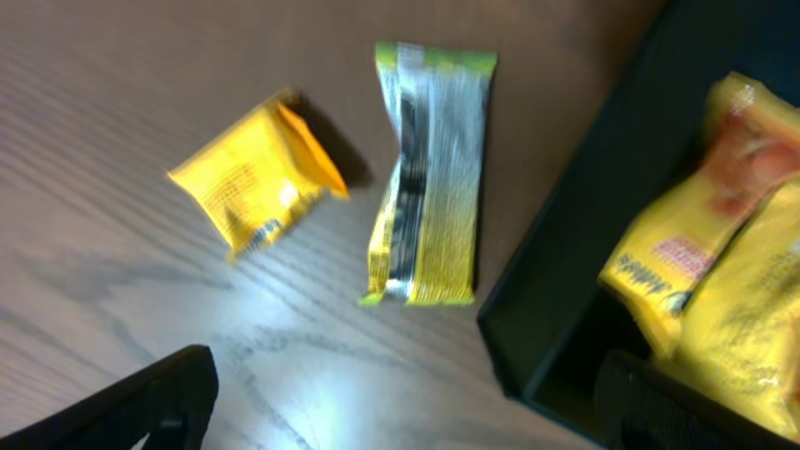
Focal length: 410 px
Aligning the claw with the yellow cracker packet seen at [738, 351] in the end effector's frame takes 0.142 metres right and 0.051 metres down.
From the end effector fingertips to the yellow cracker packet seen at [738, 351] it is 0.162 metres.
